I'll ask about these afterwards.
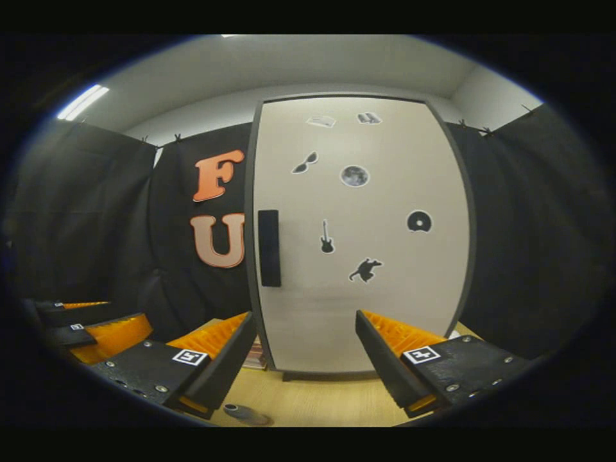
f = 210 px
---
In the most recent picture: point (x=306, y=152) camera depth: 10 in
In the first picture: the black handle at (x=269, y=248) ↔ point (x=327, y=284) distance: 4 in
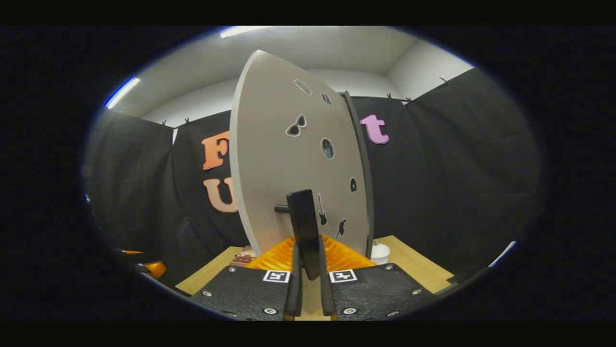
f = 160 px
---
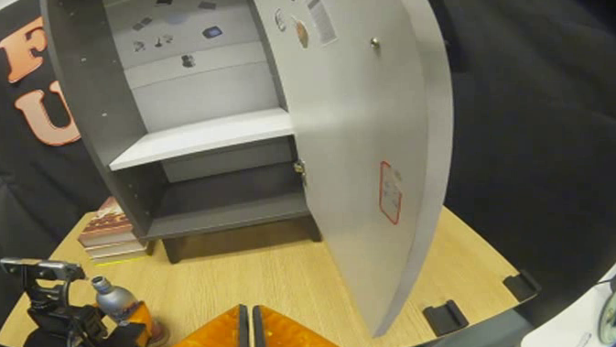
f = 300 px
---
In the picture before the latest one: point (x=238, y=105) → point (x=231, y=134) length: 1 in
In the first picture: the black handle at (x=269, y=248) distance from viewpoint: 10 in
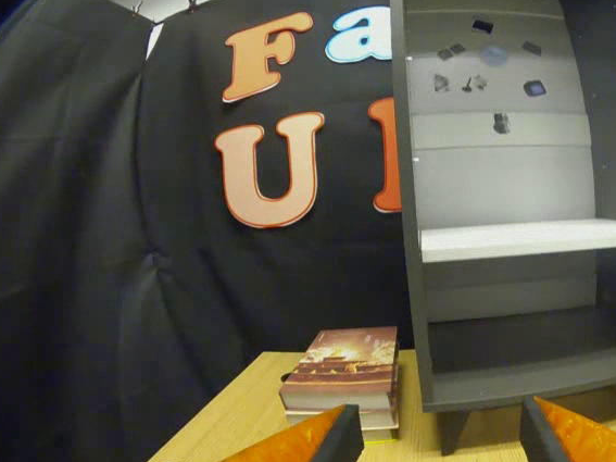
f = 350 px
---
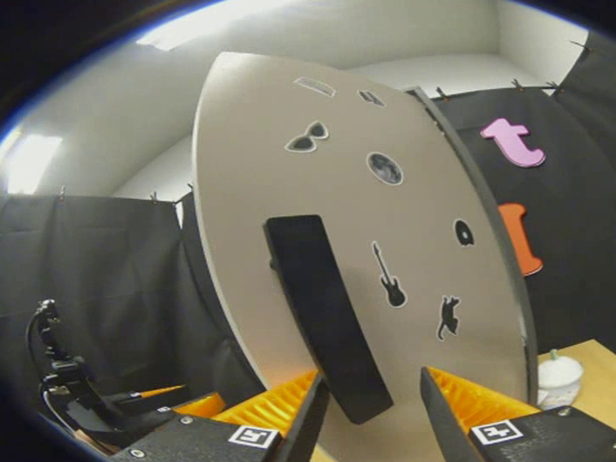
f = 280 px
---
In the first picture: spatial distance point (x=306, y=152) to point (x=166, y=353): 10 in
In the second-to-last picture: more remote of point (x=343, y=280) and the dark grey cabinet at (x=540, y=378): point (x=343, y=280)
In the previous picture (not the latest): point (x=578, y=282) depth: 19 in
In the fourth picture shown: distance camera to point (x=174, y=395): 35 in
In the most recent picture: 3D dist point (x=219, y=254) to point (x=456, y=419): 6 in
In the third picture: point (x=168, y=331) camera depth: 17 in
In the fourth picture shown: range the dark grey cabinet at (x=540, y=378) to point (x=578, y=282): 12 in
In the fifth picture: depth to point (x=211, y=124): 7 in
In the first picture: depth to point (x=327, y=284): 10 in
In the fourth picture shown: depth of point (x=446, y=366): 16 in
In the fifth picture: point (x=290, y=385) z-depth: 5 in
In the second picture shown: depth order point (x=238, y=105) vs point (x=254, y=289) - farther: point (x=238, y=105)
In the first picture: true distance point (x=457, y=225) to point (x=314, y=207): 8 in
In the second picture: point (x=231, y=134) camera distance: 3 in
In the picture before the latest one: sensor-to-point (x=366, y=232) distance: 32 in
